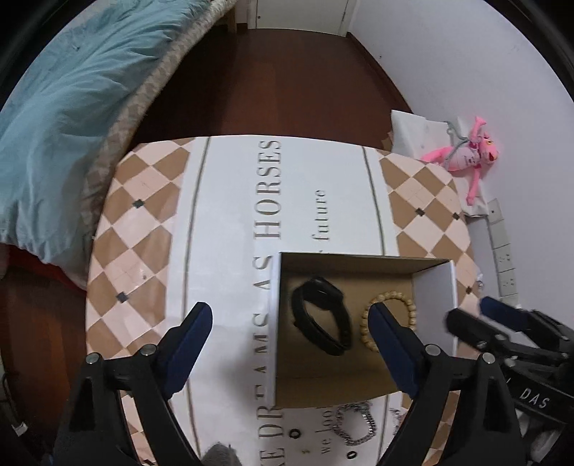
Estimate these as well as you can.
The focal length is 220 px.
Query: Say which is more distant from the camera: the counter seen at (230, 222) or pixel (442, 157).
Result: Pixel (442, 157).
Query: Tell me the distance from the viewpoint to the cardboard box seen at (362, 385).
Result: Around 165 mm.
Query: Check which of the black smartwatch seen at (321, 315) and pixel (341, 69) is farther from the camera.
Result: Pixel (341, 69).
